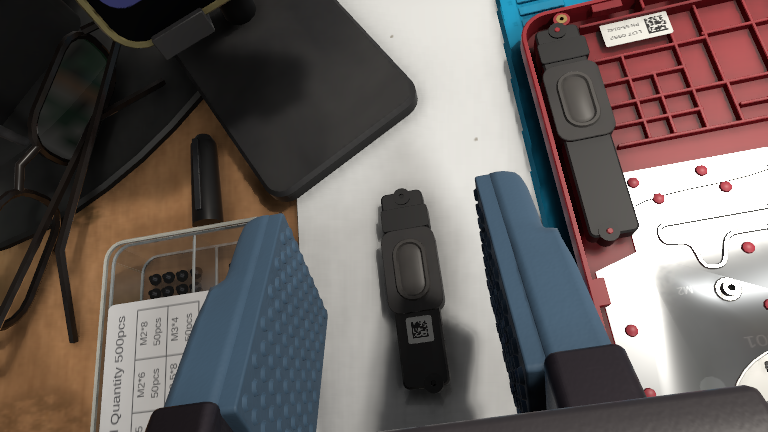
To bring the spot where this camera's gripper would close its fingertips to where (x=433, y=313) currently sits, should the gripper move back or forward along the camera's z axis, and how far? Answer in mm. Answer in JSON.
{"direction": "forward", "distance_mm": 33}

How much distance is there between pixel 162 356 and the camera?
164mm

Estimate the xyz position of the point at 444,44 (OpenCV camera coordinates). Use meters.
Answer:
(0.024, -0.067, 0.202)

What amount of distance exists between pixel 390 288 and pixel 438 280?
0.052 ft

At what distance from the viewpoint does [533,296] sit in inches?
3.34

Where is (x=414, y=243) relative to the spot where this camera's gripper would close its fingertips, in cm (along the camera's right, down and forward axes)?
(0.8, 0.0, 4.0)

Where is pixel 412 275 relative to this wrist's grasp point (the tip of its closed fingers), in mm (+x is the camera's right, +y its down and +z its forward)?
(7, 10, 36)

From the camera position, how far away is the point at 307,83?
20.0 centimetres

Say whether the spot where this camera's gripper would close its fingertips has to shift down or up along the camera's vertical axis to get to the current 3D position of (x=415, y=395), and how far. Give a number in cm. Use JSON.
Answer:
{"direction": "down", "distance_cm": 4.7}

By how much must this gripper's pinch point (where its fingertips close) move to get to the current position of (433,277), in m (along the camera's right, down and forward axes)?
(0.014, 0.011, 0.035)

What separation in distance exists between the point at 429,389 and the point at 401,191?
0.065 m

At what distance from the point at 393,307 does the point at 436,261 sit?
0.020 metres

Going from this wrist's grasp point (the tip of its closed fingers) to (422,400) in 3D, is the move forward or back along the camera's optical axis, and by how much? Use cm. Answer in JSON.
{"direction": "forward", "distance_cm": 3.1}

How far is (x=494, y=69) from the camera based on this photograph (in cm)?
19.4

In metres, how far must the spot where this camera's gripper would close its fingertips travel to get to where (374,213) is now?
0.055

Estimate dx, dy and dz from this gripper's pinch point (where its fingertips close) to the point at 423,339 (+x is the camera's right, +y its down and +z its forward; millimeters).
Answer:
(10, 29, 31)

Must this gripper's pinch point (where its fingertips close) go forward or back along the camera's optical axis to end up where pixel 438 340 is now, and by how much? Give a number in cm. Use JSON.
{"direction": "forward", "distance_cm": 3.0}

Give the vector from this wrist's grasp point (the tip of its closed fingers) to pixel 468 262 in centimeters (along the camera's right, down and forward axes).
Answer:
(2.6, 0.6, 4.2)

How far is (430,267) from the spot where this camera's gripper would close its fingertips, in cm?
3.9

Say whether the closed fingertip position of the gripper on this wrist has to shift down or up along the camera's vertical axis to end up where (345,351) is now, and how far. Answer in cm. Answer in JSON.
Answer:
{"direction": "down", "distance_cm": 3.6}
